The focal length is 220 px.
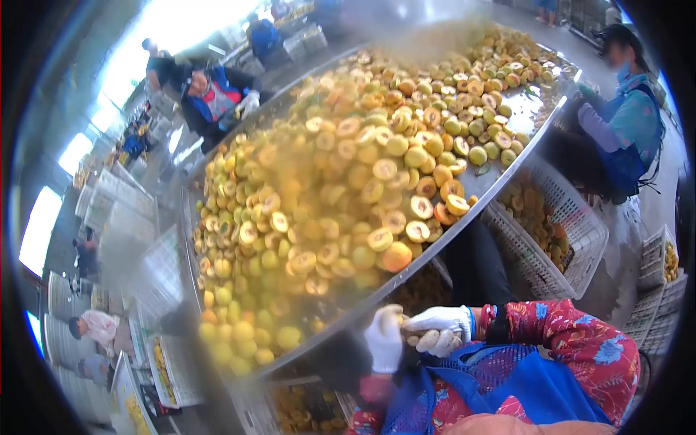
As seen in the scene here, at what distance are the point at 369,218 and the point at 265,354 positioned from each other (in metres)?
0.492

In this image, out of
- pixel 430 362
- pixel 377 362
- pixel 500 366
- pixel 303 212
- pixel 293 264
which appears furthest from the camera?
pixel 303 212

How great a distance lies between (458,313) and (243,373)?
0.611 metres

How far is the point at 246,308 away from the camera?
1.977 feet

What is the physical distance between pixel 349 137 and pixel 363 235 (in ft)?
0.897

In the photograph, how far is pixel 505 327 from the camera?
285 mm

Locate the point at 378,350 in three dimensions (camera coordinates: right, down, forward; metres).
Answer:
(0.044, 0.242, 0.357)

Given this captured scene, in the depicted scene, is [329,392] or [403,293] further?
[329,392]

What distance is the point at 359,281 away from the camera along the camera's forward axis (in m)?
0.519

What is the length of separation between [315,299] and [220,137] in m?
1.102

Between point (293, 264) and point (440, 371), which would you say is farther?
point (293, 264)

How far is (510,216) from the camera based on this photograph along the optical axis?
63.1 cm

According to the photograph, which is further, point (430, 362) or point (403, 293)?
point (403, 293)

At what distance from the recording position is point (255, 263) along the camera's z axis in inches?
24.56

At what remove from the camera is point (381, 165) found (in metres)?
0.561

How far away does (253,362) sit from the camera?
0.486 m

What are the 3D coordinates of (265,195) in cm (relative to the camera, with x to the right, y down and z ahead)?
(-28.2, -7.3, 66.7)

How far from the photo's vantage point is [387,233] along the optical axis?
515 mm

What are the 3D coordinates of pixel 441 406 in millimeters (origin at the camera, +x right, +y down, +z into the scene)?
(130, 279, 223)

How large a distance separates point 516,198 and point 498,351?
744mm

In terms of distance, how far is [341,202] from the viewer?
61.8 centimetres

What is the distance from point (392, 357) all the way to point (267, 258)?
0.432m

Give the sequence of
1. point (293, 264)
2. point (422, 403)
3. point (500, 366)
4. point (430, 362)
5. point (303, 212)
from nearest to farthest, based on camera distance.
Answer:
point (500, 366) → point (422, 403) → point (430, 362) → point (293, 264) → point (303, 212)
